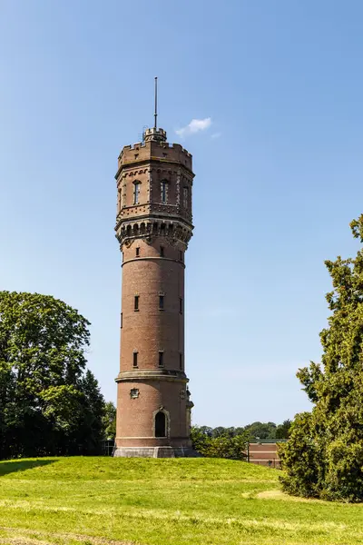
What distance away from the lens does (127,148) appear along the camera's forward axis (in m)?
48.2

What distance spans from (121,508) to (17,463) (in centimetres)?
2008

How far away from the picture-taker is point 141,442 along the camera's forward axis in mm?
42125

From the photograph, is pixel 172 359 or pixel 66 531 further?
pixel 172 359

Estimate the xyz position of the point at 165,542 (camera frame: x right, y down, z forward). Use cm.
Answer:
(-36, 613, 1326)

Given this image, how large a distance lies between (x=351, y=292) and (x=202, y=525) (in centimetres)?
1457

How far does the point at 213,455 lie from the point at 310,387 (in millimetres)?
42784

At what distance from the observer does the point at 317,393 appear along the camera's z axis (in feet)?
87.6

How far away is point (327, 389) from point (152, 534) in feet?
43.9

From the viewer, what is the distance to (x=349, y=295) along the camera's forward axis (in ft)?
88.2

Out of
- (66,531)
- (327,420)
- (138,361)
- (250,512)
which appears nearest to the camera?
(66,531)

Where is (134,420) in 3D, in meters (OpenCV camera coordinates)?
(-3.41, 10.77, 42.66)

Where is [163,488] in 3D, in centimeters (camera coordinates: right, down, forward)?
(-82, 996, 2697)

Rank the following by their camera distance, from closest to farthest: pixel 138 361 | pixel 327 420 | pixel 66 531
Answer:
pixel 66 531, pixel 327 420, pixel 138 361

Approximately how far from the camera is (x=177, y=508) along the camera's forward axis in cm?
1922

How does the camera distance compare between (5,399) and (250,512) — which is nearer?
(250,512)

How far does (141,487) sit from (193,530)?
12849mm

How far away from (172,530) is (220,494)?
9715 millimetres

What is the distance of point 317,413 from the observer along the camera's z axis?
2608cm

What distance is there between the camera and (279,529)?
50.5 ft

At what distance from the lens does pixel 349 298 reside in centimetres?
2683

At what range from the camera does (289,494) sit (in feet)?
83.5

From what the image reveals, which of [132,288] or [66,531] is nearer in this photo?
[66,531]
